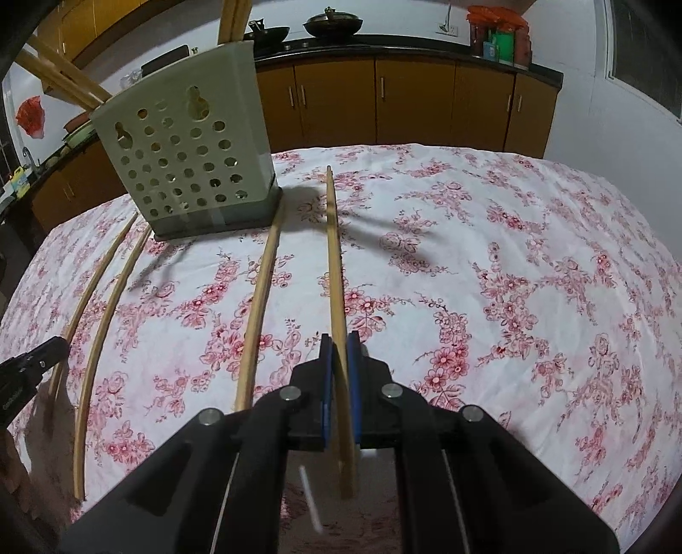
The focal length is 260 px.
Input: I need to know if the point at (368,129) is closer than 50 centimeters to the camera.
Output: no
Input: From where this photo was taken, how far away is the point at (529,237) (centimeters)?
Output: 18 centimeters
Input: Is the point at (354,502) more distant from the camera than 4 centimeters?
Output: yes
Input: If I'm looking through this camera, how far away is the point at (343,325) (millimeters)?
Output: 139 millimeters
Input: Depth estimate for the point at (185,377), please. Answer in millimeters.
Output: 123 millimeters
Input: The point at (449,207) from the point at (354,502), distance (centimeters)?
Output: 22 centimeters
